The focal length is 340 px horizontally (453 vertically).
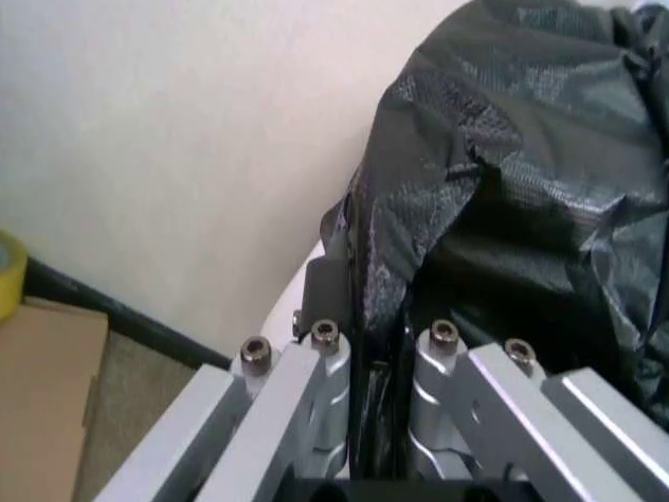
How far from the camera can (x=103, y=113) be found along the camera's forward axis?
35.3 cm

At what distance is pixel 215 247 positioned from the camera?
43.9cm

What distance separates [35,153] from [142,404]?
0.29m

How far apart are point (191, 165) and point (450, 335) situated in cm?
35.8

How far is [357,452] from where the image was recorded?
0.10 metres

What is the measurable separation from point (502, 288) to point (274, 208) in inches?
12.39

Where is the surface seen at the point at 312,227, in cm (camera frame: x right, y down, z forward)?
(-2.5, -2.1, 41.5)

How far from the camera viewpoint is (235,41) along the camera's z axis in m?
0.32

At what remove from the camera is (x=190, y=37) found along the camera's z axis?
12.41 inches

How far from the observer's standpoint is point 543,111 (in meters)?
0.12

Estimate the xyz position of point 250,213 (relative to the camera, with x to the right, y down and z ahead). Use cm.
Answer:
(-9.9, -3.3, 40.9)

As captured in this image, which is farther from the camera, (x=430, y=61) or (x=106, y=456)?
(x=106, y=456)

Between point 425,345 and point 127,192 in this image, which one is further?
point 127,192

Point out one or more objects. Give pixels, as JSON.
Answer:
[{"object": "trash bin", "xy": [505, 208]}]

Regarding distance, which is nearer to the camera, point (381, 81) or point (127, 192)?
point (381, 81)

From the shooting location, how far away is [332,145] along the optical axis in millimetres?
362

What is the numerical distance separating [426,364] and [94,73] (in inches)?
15.31

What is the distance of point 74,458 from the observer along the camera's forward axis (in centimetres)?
39.0
